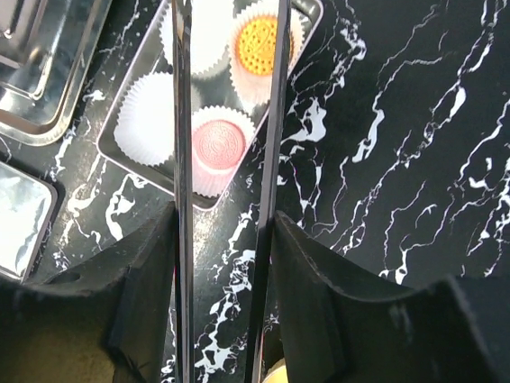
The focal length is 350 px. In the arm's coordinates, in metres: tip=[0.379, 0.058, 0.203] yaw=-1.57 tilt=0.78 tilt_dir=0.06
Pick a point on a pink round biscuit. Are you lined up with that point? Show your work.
Pink round biscuit: pixel (218, 141)
Spot straight below the gripper: (238, 173)
Gap right in the image ~ -0.017 m
Gap up in the image ~ 0.030 m
Image right, in the arm's axes = (cos(yaw), sin(yaw)) = (cos(-1.57), sin(-1.57)) = (0.001, -1.000)
Image up, in the arm's axes = (-sin(yaw), cos(yaw)) = (1.000, 0.001)
Move = gap right * image right + gap up * image up = -0.017 * (0.001, -1.000) + 0.030 * (1.000, 0.001) = (0.030, 0.017) m
New position = tip + move = (0.379, 0.058) + (0.030, 0.017) = (0.409, 0.075) m
Distance to move = sqrt(0.030**2 + 0.017**2) = 0.034 m
Lined up (within 0.02 m)? 0.034 >= 0.02, so no
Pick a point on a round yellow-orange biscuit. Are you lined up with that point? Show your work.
Round yellow-orange biscuit: pixel (256, 40)
Spot straight below the gripper: (238, 173)
Gap right in the image ~ 0.017 m
Gap up in the image ~ 0.117 m
Image right, in the arm's axes = (cos(yaw), sin(yaw)) = (cos(-1.57), sin(-1.57)) = (0.001, -1.000)
Image up, in the arm's axes = (-sin(yaw), cos(yaw)) = (1.000, 0.001)
Move = gap right * image right + gap up * image up = 0.017 * (0.001, -1.000) + 0.117 * (1.000, 0.001) = (0.117, -0.017) m
New position = tip + move = (0.379, 0.058) + (0.117, -0.017) = (0.496, 0.041) m
Distance to move = sqrt(0.117**2 + (-0.017)**2) = 0.118 m
Lined up (within 0.02 m)? 0.118 >= 0.02, so no
